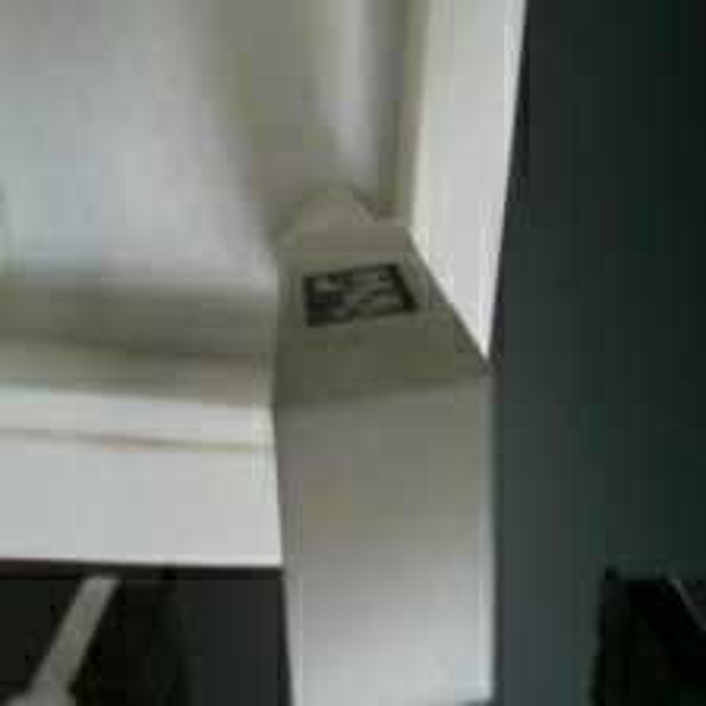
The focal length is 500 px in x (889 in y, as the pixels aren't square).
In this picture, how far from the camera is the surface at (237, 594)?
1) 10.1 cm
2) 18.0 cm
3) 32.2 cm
2)
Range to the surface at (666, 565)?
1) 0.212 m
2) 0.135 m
1)
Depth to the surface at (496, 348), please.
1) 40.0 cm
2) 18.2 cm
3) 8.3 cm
2)
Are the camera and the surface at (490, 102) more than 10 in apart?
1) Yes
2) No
2)
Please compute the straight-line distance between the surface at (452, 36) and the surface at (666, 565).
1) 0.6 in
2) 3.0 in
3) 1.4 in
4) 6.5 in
4)
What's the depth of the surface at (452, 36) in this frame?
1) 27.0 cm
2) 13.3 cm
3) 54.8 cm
2)
